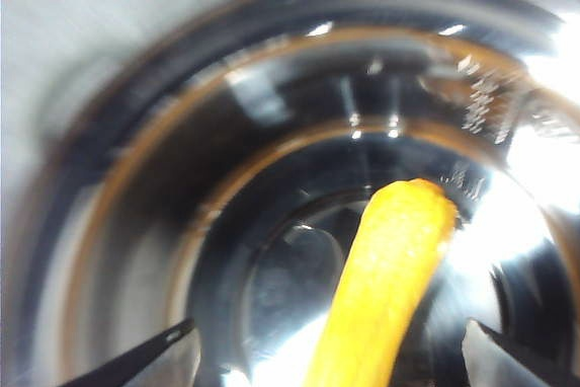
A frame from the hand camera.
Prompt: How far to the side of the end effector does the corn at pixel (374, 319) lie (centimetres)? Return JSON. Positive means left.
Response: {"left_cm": -1.6}

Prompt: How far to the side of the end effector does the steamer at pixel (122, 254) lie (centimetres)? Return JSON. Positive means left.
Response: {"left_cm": 8.3}

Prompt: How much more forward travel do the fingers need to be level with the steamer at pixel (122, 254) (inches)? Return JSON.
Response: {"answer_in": 2.1}

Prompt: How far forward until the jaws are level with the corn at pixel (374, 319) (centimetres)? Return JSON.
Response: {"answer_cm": 3.5}

